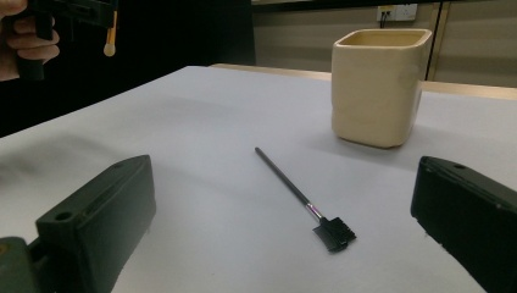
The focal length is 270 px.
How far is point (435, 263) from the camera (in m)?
0.176
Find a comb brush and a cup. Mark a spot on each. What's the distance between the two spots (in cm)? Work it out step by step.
Comb brush: at (301, 200), depth ≈ 24.1 cm
Cup: at (376, 86), depth ≈ 25.2 cm
Gap across the image ≈ 13.0 cm
Depth gap = 25.2 - 24.1 = 1.1 cm
Distance = √(gap across the image² + depth gap²) = √(13.0² + 1.1²) = 13.0 cm
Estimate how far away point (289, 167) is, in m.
0.285
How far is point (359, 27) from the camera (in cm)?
138.4
